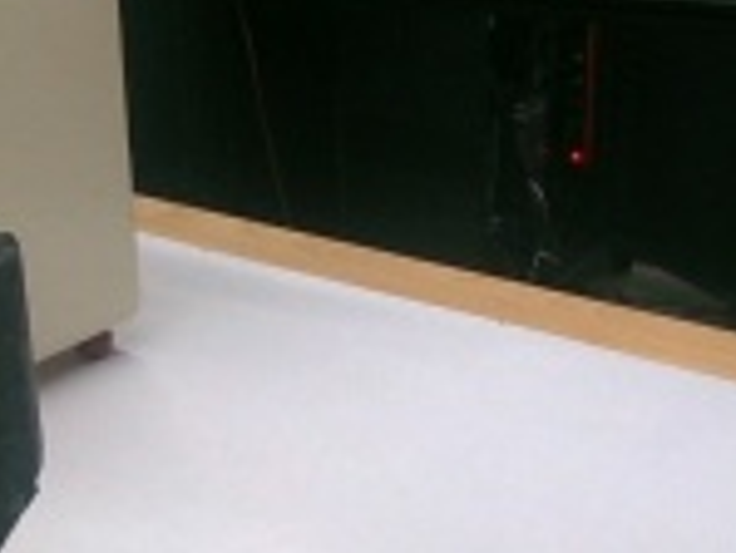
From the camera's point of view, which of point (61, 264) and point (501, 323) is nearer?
point (61, 264)

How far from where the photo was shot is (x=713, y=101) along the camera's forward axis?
2062 mm

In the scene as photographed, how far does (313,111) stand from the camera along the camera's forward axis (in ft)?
5.788

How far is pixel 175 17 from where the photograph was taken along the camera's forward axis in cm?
163.3

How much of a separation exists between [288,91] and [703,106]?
2.821 feet

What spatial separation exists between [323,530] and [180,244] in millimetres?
324

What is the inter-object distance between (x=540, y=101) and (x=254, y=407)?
181.3 cm

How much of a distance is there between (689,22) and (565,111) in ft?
3.497

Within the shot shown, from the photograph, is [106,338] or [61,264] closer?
[61,264]

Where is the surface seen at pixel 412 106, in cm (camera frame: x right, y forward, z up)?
(7.6, 178.6, 28.7)

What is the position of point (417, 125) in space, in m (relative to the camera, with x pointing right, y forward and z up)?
(0.085, 1.798, 0.255)

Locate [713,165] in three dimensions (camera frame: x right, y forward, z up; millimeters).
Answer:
(687, 2095, 221)

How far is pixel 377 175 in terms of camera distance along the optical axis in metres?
1.837

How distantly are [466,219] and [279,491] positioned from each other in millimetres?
1483

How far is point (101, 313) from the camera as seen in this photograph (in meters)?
0.483

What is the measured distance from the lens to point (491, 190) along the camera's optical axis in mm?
1966

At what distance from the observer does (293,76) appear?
68.48 inches

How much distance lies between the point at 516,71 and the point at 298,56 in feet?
1.716

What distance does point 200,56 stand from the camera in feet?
5.507

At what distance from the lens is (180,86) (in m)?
1.673
